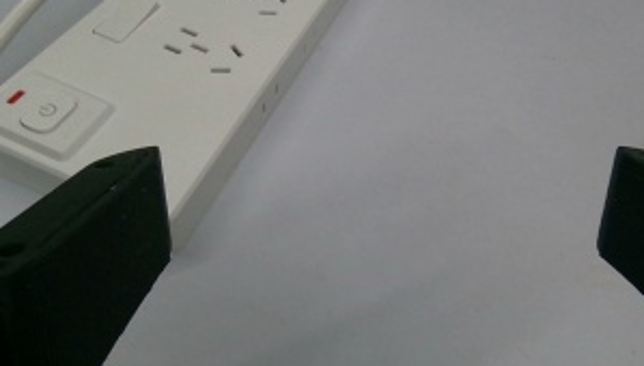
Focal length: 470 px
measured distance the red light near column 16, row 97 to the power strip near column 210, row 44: 0.075 m
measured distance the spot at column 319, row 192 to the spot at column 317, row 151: 0.021 m
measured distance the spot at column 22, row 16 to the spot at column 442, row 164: 0.194 m
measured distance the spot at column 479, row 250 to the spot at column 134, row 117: 0.148 m
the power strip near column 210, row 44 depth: 0.205 m
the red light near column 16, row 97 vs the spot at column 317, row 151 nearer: the red light near column 16, row 97
